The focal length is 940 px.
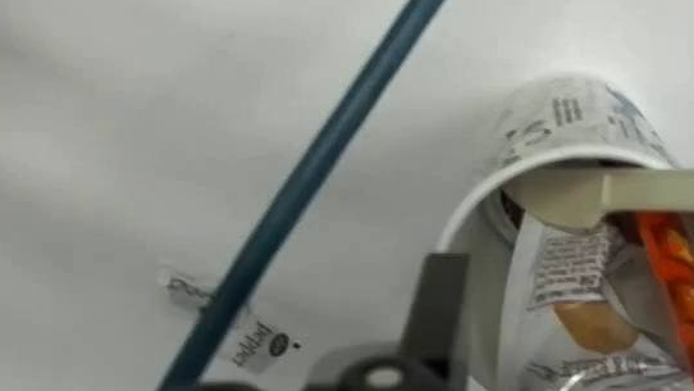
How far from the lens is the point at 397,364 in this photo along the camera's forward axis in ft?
0.40

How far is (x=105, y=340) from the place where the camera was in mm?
423

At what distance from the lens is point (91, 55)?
1.209 ft

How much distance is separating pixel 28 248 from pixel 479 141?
18.7 centimetres

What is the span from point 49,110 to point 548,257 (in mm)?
216

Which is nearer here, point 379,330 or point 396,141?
point 396,141

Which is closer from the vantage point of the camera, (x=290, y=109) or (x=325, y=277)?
(x=290, y=109)

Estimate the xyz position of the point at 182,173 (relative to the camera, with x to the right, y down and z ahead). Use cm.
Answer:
(-6.2, -0.8, 38.3)

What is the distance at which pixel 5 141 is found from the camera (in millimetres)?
390

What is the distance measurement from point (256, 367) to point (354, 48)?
0.492 ft

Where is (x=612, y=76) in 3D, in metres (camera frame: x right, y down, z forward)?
(0.099, -0.045, 0.339)

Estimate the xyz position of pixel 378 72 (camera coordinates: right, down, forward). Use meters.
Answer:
(0.009, -0.032, 0.247)

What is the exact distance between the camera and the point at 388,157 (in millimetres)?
366

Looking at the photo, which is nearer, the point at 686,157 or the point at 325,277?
the point at 686,157

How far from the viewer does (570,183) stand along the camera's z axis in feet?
0.80

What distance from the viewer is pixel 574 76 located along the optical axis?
341 millimetres

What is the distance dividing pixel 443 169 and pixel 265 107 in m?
0.07

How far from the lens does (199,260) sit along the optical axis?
399 millimetres

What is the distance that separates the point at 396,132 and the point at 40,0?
0.13 m

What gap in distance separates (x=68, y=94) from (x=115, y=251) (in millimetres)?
67

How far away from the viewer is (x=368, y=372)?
118 millimetres
